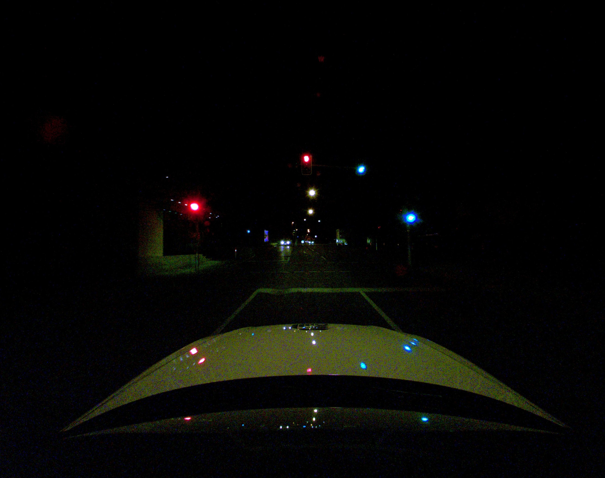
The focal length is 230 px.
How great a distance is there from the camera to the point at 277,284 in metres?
7.55

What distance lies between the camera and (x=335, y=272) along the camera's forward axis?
392 inches

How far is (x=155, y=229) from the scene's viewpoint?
9967mm

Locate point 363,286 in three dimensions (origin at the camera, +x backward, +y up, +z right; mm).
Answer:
(-7099, -1500, 1782)

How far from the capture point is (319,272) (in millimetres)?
10285

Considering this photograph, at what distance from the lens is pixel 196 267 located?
10620 millimetres

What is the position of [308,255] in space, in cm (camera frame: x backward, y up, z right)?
(-1997, -158, 15)

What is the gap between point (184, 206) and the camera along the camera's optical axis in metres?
11.2

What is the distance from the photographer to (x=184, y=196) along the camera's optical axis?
1238cm

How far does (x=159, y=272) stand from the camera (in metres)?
9.99

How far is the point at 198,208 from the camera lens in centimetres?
1088

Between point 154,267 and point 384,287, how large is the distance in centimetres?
952

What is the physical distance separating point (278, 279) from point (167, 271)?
17.5 ft

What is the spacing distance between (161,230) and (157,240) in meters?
0.51

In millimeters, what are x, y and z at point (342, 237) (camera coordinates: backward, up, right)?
(-34744, 4, 5441)

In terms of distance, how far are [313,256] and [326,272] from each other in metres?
9.10

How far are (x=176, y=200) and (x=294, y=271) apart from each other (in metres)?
6.08
